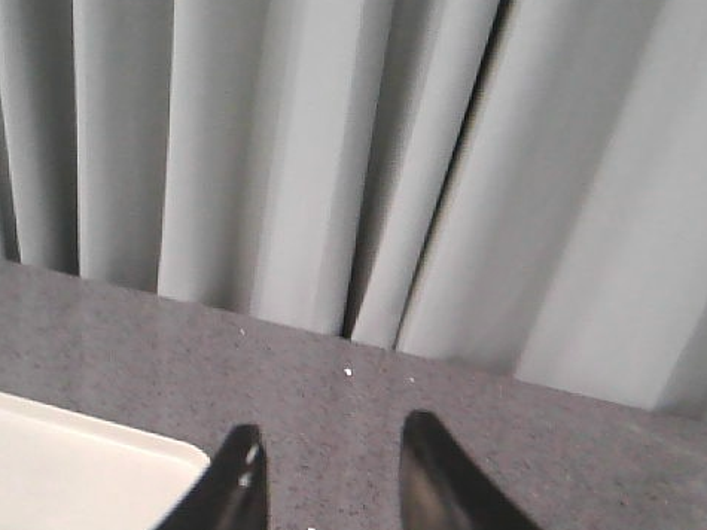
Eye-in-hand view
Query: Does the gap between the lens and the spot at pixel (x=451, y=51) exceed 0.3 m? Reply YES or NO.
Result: YES
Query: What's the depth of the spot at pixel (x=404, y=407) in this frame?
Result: 0.613 m
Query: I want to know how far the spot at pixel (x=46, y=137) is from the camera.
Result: 0.684 m
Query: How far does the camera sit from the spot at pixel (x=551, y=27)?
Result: 0.541 m
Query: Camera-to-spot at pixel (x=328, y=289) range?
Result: 0.668 m
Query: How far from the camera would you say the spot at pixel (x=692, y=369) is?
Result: 0.656 m
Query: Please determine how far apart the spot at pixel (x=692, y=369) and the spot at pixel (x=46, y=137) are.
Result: 0.622 m
